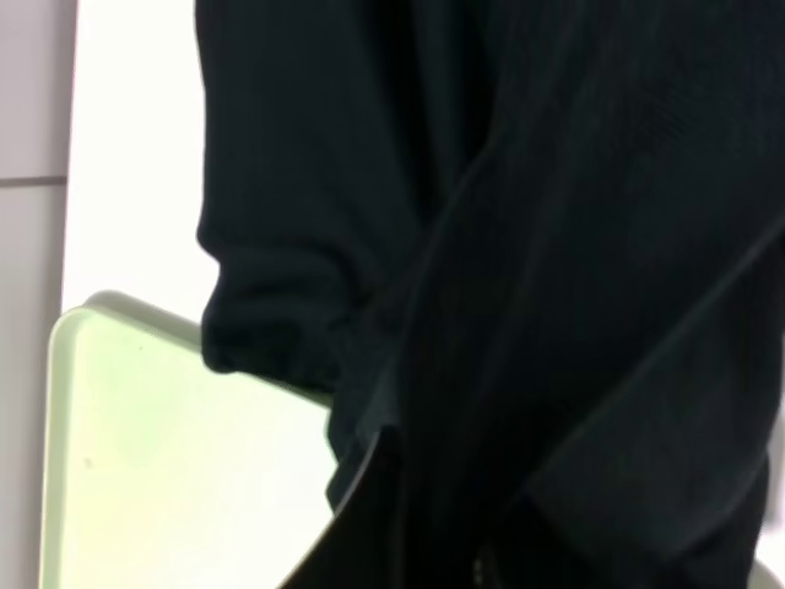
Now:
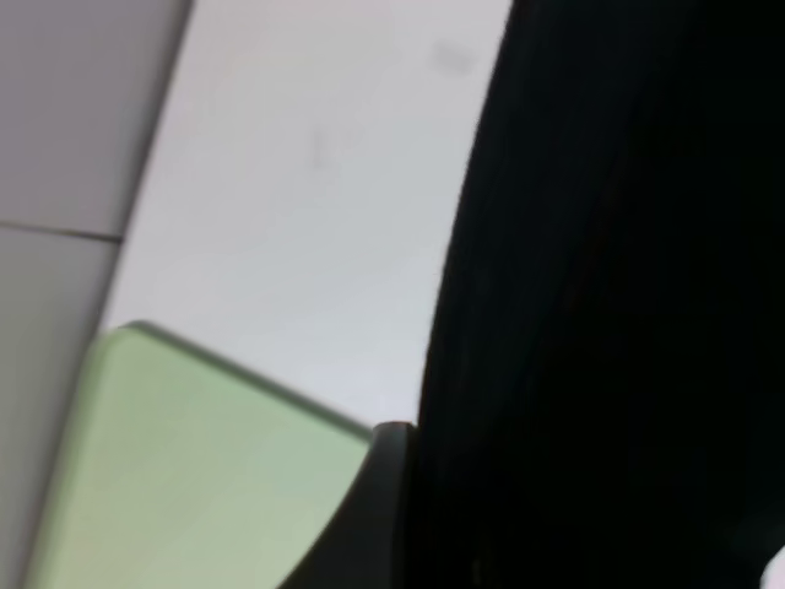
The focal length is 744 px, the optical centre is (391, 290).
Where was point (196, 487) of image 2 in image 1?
[218, 537]
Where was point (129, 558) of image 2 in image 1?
out of view
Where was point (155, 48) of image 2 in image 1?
out of view
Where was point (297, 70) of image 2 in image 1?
out of view
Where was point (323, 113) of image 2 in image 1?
out of view
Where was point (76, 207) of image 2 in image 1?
out of view
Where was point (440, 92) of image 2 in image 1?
out of view
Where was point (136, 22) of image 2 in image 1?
out of view
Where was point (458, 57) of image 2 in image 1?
out of view
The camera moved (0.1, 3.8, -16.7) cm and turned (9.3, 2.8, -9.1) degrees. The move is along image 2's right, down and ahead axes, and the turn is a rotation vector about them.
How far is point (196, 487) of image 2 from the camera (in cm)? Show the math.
Same point in image 1: (218, 537)
Lens distortion: small
Corrected for the turn = (218, 537) rotated by (-9.3, -2.8, 9.1) degrees = (116, 647)
Parallax in y = 647 - 487 = 160 px
Pixels from centre = 647 - 290 = 357 px
Depth = (focal length · move down - pixels from centre · move ahead) / parallax = (744 · 3.8 - 357 · (-16.7)) / 160 = (2827.2 - (-5961.9)) / 160 = 8789.1 / 160 = 54.9 cm
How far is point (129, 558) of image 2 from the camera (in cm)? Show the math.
Same point in image 1: out of view, so can't triangulate
Estimated depth ≈ 57.8 cm
